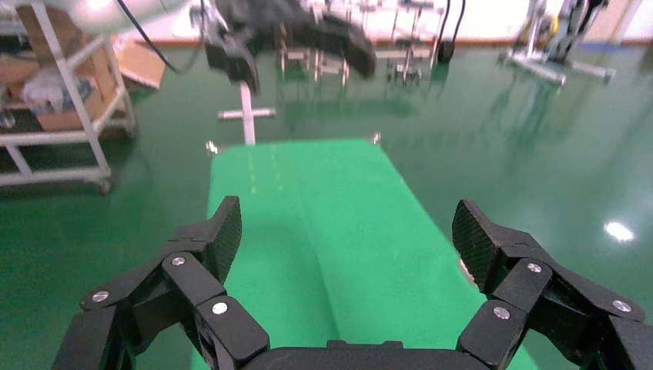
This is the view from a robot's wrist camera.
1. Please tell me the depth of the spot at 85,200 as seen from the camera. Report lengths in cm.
229.1 centimetres.
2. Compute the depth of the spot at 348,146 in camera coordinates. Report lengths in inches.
51.9 inches.
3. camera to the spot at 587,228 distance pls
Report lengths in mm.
2355 millimetres.
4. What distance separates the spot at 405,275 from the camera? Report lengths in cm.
79.1 centimetres.
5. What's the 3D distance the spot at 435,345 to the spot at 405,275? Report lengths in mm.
182 millimetres.
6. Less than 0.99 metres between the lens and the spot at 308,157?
No.
